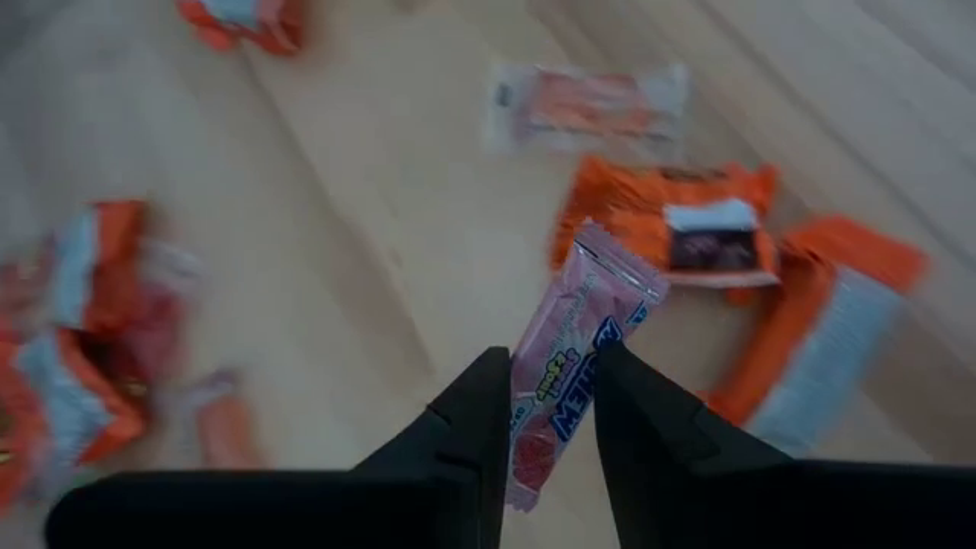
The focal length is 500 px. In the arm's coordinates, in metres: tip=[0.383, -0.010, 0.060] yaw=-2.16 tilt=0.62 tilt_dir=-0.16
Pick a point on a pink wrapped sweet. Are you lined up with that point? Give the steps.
Pink wrapped sweet: pixel (572, 359)
Going straight down, the gripper lands at: (539, 361)
Offset right in the image ≈ 0.007 m
Offset up in the image ≈ 0.001 m
Image right, in the arm's axes = (cos(yaw), sin(yaw)) = (cos(-2.16), sin(-2.16)) = (-0.556, -0.831)
Image up, in the arm's axes = (-sin(yaw), cos(yaw)) = (0.831, -0.556)
Move = offset right × image right + offset up × image up = 0.007 × (-0.556, -0.831) + 0.001 × (0.831, -0.556) = (-0.003, -0.006) m
Target = tip + move = (0.383, -0.010) + (-0.003, -0.006) = (0.380, -0.016) m
Length of the move = √((-0.003)² + (-0.006)²) = 0.007 m
Lined up (within 0.02 m)? 0.007 < 0.02, so yes
